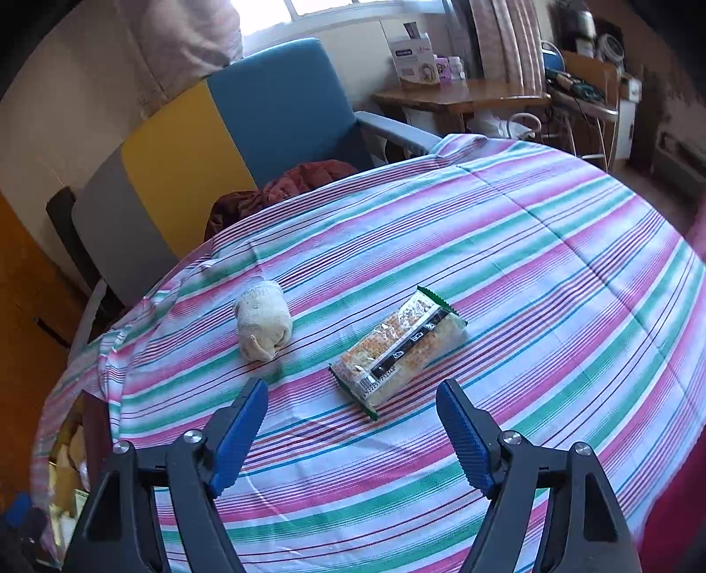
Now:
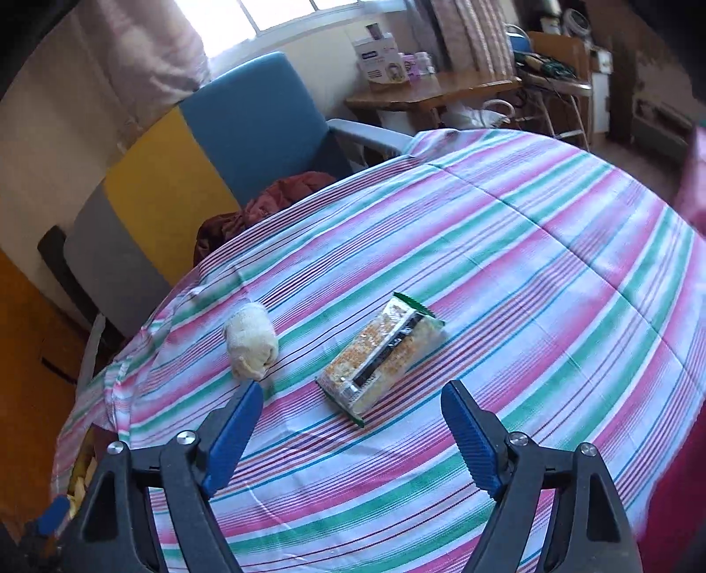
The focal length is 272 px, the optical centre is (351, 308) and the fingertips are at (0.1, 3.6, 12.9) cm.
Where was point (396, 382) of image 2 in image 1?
[415, 377]
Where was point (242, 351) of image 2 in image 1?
[254, 329]
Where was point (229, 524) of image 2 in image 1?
[220, 510]
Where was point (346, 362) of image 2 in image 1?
[365, 351]
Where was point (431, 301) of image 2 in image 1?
[454, 300]
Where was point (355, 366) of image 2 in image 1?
[375, 356]
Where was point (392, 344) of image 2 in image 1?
[414, 337]
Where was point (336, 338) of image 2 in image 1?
[354, 327]
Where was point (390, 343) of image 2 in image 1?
[412, 337]
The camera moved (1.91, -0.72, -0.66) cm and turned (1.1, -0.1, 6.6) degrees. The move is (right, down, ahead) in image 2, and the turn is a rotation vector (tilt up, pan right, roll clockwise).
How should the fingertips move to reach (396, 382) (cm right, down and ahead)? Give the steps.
In image 1: (415, 377)
Lens distortion: small
With the camera's turn undone = (415, 377) rotated by (-1.1, 0.1, -6.6) degrees = (424, 375)
Shift in x = 424 - 396 = 28 px
Pixels from centre = 424 - 351 = 73 px
Depth = (focal length * move right - pixels from centre * move ahead) / shift = (272 * 1.91 - 73 * (-0.66)) / 28 = (519.52 - (-48.18)) / 28 = 567.7 / 28 = 20.3 cm
Right of the camera ≈ 3.5 cm
Down from the camera ≈ 5.7 cm
Offset = (right, down, depth) - fingertips = (3.5, 5.7, 20.3) - (0.1, 3.6, 12.9) = (3.4, 2.1, 7.4) cm
Between the fingers? no
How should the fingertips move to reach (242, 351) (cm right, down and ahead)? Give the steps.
In image 1: (254, 329)
Lens distortion: too large to triangulate
Estimated depth ≈ 23.4 cm
Right of the camera ≈ -10.1 cm
Down from the camera ≈ 4.0 cm
Offset = (right, down, depth) - fingertips = (-10.1, 4.0, 23.4) - (0.1, 3.6, 12.9) = (-10.2, 0.4, 10.5) cm
Between the fingers? no
